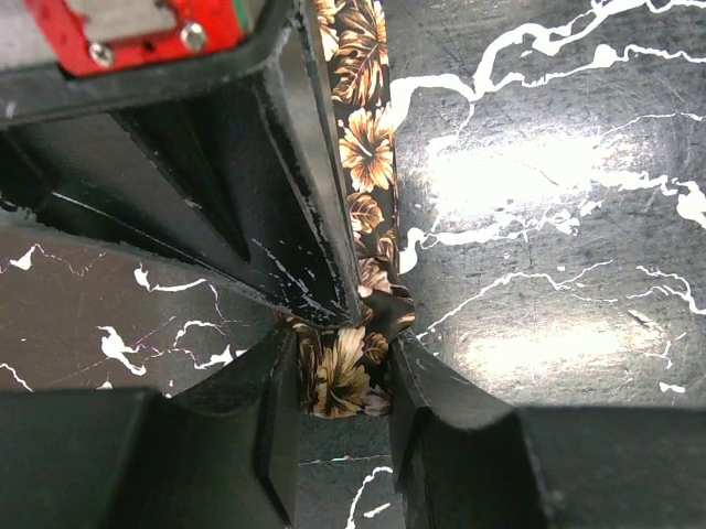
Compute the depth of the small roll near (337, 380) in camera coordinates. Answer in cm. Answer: I'd say 12.9 centimetres.
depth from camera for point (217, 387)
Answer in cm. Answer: Roughly 8.3 centimetres from the viewpoint.
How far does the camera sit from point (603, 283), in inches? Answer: Roughly 5.7 inches.
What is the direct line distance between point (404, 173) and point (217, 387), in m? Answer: Close to 0.094 metres.
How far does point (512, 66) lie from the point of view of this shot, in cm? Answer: Point (512, 66) sits about 13.9 centimetres away.
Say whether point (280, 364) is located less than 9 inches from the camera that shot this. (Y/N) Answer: Y
